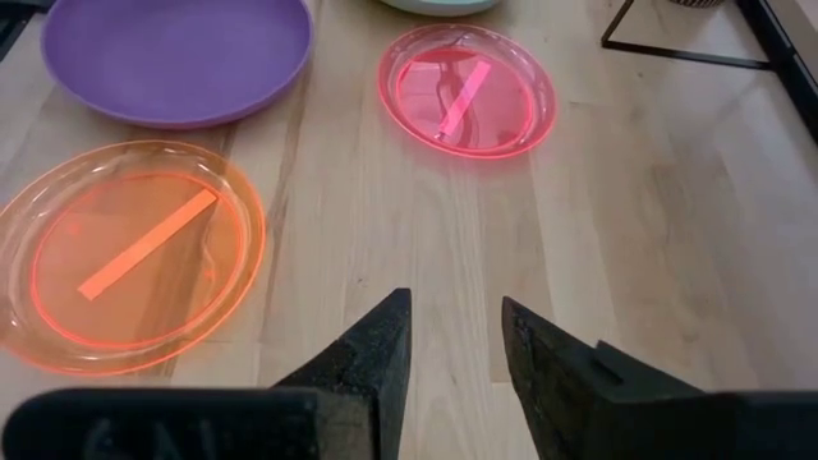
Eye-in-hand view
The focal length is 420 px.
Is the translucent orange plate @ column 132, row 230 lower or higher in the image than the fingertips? higher
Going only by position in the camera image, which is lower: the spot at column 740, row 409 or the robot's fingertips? the spot at column 740, row 409
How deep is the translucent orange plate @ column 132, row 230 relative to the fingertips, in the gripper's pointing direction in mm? 155
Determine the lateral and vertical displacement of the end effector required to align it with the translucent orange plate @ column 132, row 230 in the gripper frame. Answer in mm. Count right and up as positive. [-193, -37]
